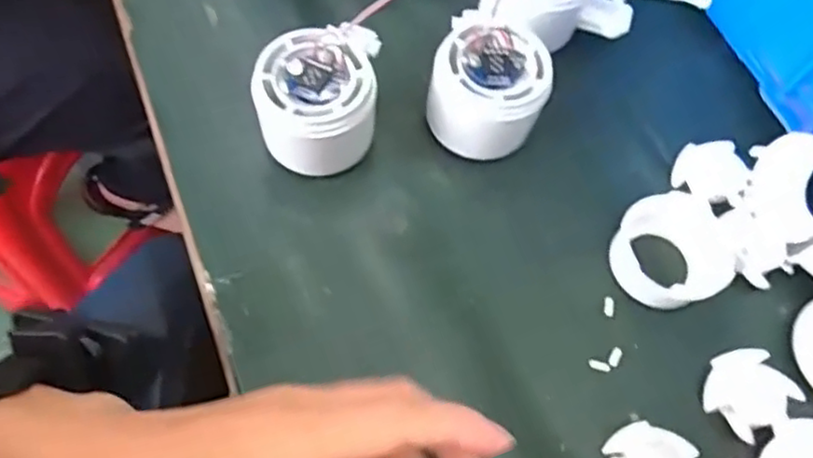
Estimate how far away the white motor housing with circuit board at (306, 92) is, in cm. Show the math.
Endpoints: (316, 28), (316, 178)
Actual size ~ 7.7 cm
Size in pixels = 178 - 28 = 150 px
Focal length ~ 660 px
Distance = focal length * actual size / size in pixels = 660 * 7.7 / 150 = 33.9 cm
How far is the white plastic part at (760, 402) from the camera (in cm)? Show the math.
Endpoints: (714, 357), (776, 424)
Actual size ~ 4.3 cm
Size in pixels = sqrt((776 - 714)**2 + (424 - 357)**2) = 91 px
Distance = focal length * actual size / size in pixels = 660 * 4.3 / 91 = 31.2 cm
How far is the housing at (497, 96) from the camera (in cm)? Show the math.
Endpoints: (482, 15), (482, 162)
Actual size ~ 7.8 cm
Size in pixels = 162 - 15 = 147 px
Distance = focal length * actual size / size in pixels = 660 * 7.8 / 147 = 35.0 cm
